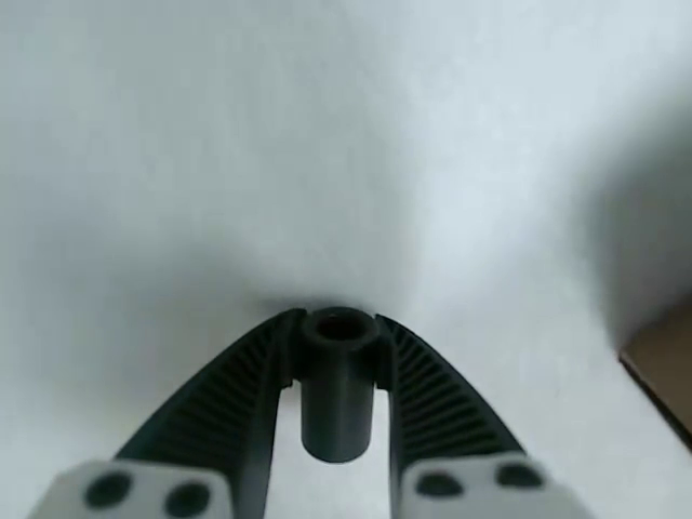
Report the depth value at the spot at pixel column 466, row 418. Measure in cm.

9.3

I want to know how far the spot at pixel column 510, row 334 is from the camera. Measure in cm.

16.0

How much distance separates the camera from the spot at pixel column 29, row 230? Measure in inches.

5.5

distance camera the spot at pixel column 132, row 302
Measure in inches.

6.0

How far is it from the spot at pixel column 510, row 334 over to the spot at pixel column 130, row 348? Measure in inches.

4.9

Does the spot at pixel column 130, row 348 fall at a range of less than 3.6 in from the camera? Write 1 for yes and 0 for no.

0

